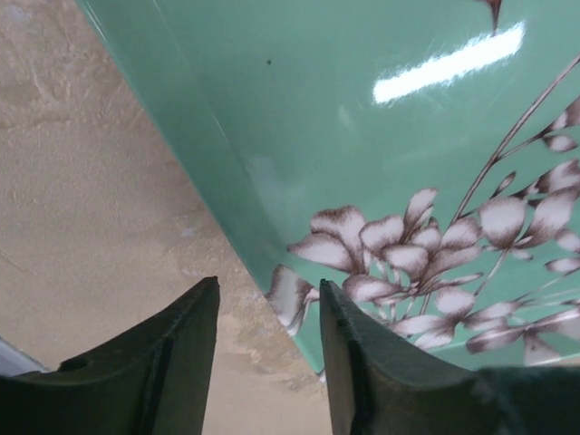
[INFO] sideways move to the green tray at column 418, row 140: Right 5.1 cm.
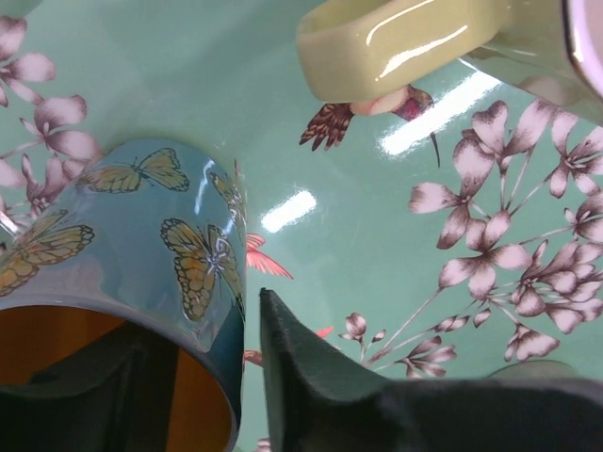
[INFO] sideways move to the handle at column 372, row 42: Right 3.1 cm.
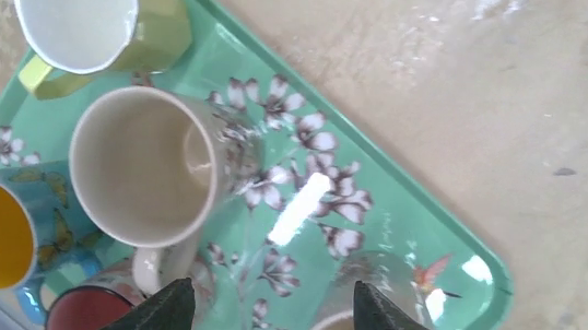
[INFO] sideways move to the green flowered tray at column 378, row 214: Right 7.5 cm.
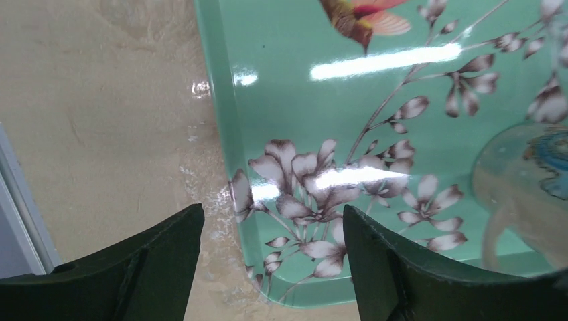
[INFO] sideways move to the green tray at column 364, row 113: Right 5.9 cm.
